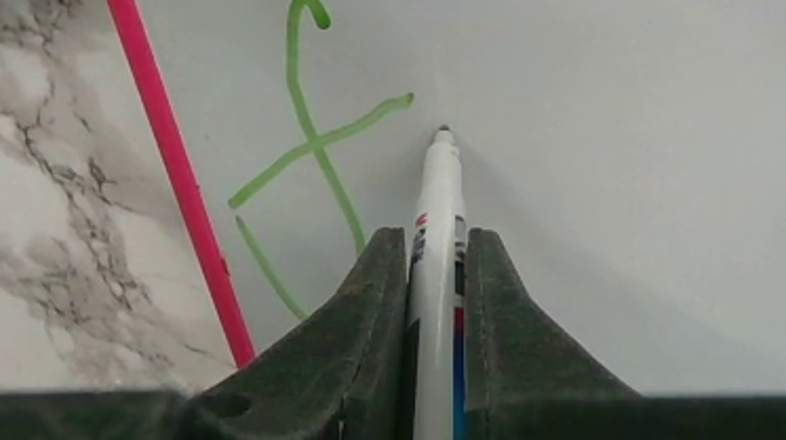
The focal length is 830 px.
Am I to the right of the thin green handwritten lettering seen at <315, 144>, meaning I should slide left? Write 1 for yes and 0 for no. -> 1
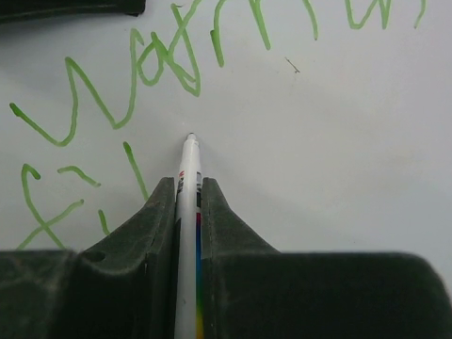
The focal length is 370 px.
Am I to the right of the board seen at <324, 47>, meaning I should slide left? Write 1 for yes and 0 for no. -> 0
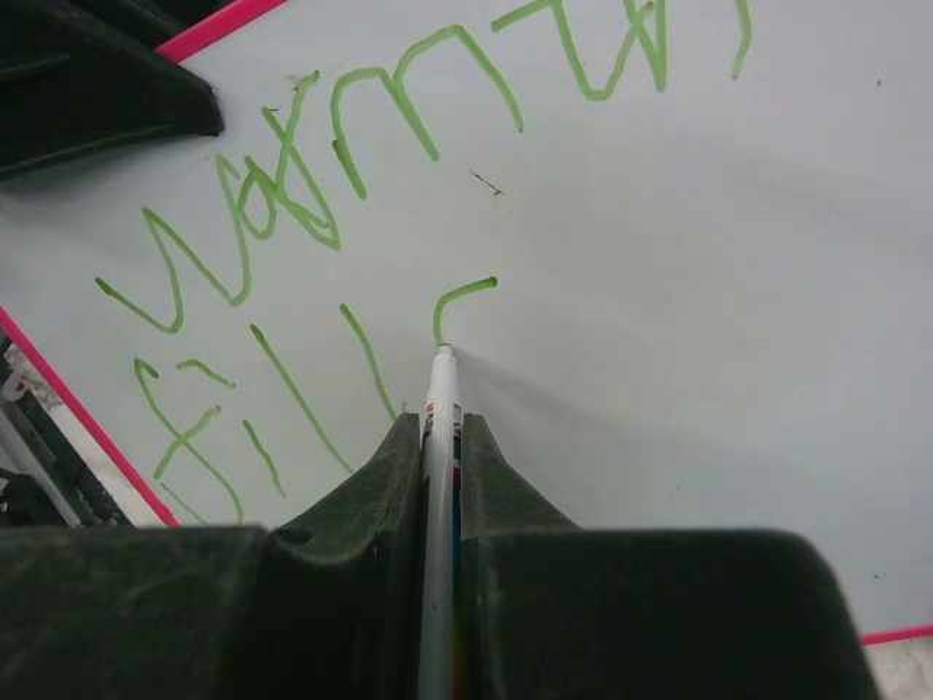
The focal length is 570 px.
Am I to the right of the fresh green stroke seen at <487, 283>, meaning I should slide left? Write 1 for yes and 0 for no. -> 0
